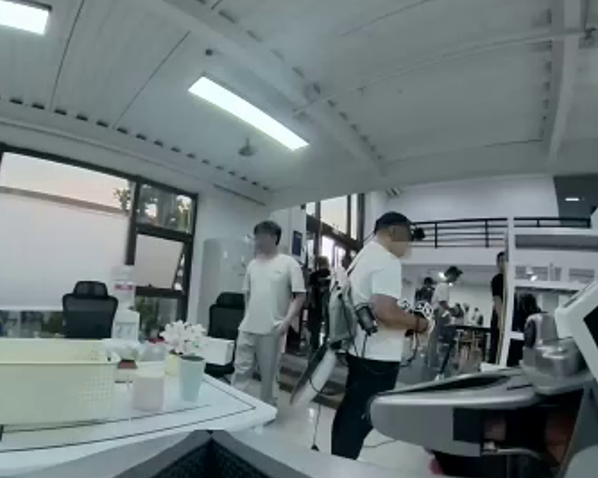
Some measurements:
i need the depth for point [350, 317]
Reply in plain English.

The distance between the lens and point [350, 317] is 59.3in.

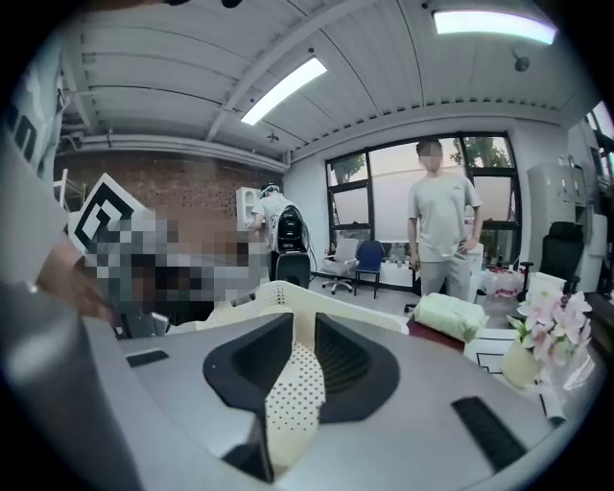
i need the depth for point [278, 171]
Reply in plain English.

The distance between the lens and point [278, 171] is 128.9in.

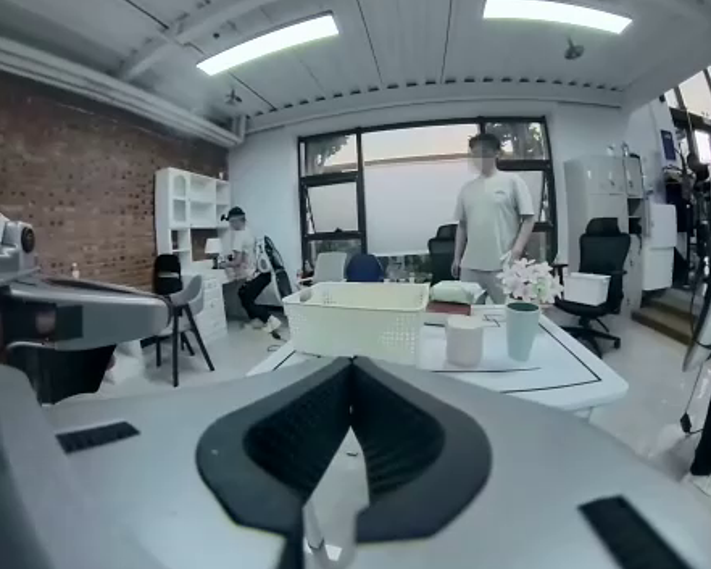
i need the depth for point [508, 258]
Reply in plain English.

The distance between the lens and point [508, 258] is 54.4in.

